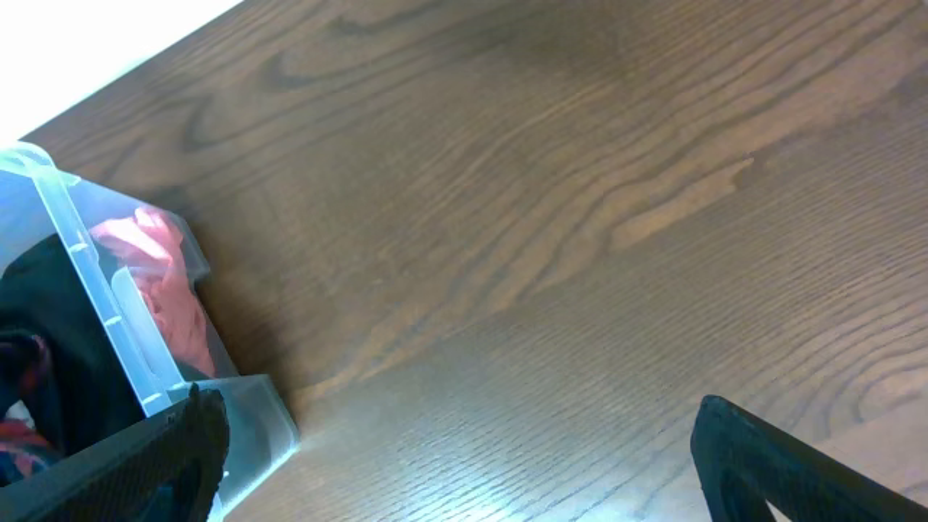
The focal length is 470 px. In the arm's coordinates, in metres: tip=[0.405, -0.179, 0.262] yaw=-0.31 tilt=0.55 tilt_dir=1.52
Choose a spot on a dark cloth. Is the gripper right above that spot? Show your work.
Dark cloth: pixel (47, 309)
Where the gripper would land: (516, 342)
Offset right in the picture ≈ -0.319 m
Offset up in the picture ≈ 0.023 m
Picture right, in the arm's axes = (cos(yaw), sin(yaw)) = (cos(-0.31), sin(-0.31)) = (0.952, -0.305)
Picture up, in the arm's axes = (-sin(yaw), cos(yaw)) = (0.305, 0.952)
Move = offset right × picture right + offset up × picture up = -0.319 × (0.952, -0.305) + 0.023 × (0.305, 0.952) = (-0.297, 0.119) m
Goal = tip + move = (0.405, -0.179) + (-0.297, 0.119) = (0.108, -0.060) m
Length of the move = √((-0.297)² + 0.119²) = 0.320 m
Lined up (within 0.02 m)? 0.320 ≥ 0.02, so no
